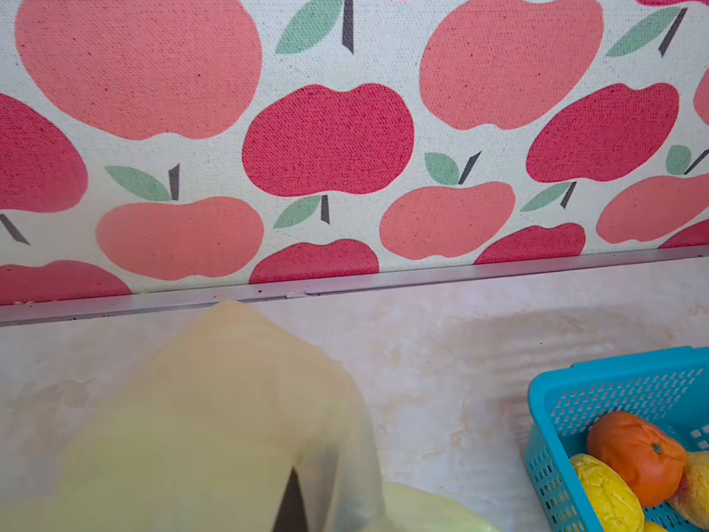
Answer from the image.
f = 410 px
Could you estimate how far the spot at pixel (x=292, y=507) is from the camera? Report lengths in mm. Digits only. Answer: 79
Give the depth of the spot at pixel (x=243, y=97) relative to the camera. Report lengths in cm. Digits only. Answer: 35.8
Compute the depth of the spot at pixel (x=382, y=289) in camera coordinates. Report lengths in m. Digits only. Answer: 0.570
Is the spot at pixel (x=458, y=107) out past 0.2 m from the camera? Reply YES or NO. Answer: YES
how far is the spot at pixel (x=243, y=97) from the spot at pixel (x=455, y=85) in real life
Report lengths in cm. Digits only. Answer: 21.2
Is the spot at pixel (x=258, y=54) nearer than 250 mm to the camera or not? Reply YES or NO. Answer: NO
